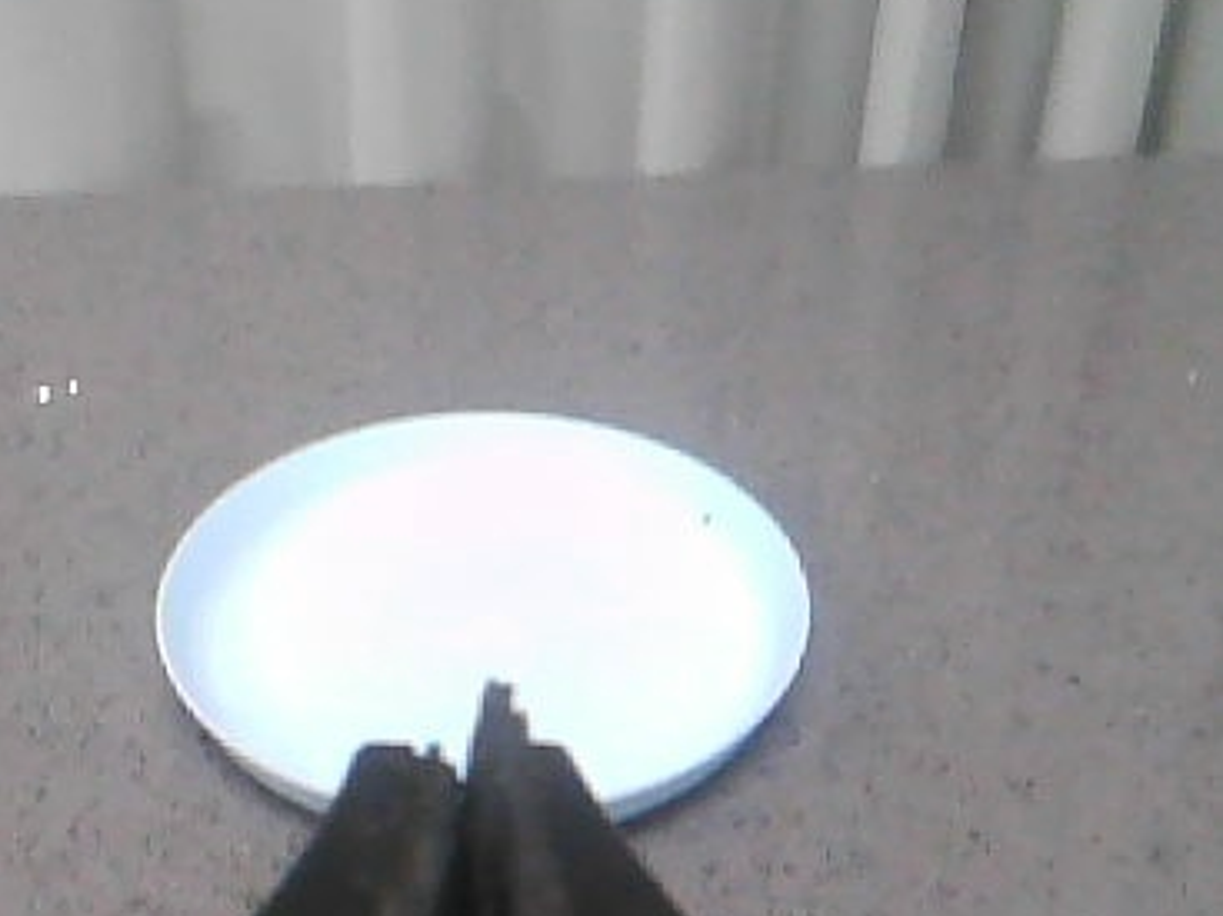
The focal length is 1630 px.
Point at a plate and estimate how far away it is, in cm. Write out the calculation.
Pixel: (404, 564)
Edge pixels: (158, 602), (807, 623)
Apparent span = sqrt((807 - 158)^2 + (623 - 602)^2) = 649 px
Physical span: about 18.4 cm
Distance from the camera = focal length * physical span / apparent span = 1630 * 18.4 / 649 = 46.2 cm
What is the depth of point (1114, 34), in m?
0.733
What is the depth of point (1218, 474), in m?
0.537
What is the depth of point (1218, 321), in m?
0.624
